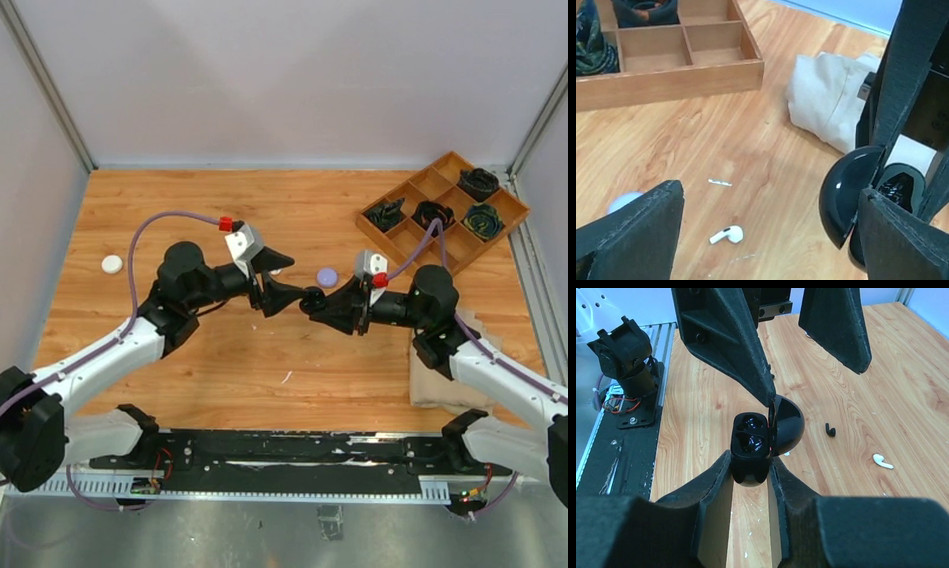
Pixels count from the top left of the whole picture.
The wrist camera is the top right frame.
<question>Out of point 696,242 and point 777,180, which one is the farther away?</question>
<answer>Point 777,180.</answer>
<question>Is the camera closer to point 823,157 than to the white earbud at 725,234?</question>
<answer>No.</answer>
<question>So is point 939,194 further from the camera than 80 mm, would you say?</question>
<answer>Yes.</answer>
<question>Check whether the distance from the camera to point 629,252 exceeds 200 mm.</question>
<answer>No.</answer>
